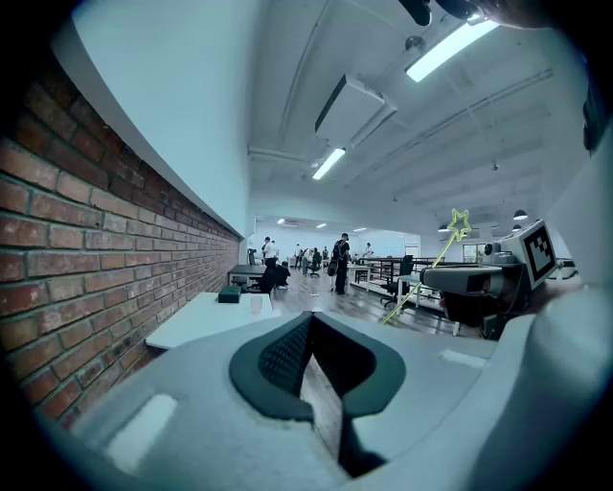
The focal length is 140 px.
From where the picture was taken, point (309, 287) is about 4447 mm away.
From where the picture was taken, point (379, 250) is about 4691 mm away.
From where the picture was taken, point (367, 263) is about 4347 mm away.
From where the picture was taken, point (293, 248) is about 4840 mm away.
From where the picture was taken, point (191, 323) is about 570 mm away.
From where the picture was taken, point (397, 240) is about 4659 mm away.
